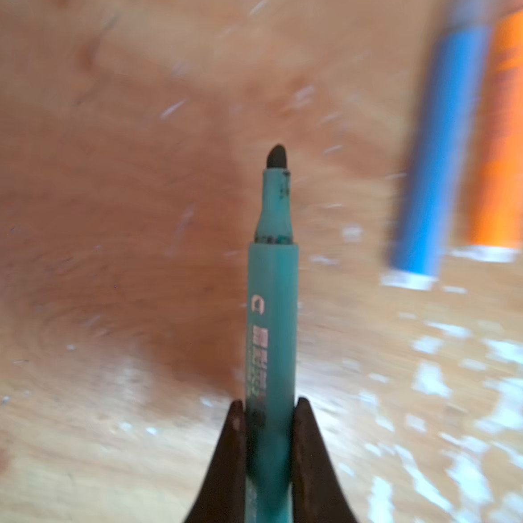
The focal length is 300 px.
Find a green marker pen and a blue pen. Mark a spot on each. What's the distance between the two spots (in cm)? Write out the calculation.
Green marker pen: pixel (273, 252), depth: about 8.0 cm
Blue pen: pixel (463, 46), depth: about 12.2 cm
Offset in the image plane: about 11.0 cm
Depth offset = 12.2 - 8.0 = 4.2 cm
Distance = sqrt(offset in the image plane^2 + depth offset^2) = sqrt(11.0^2 + 4.2^2) = 11.8 cm
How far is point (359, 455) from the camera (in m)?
0.139
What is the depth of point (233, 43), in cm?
11.7
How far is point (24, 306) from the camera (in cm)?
11.0
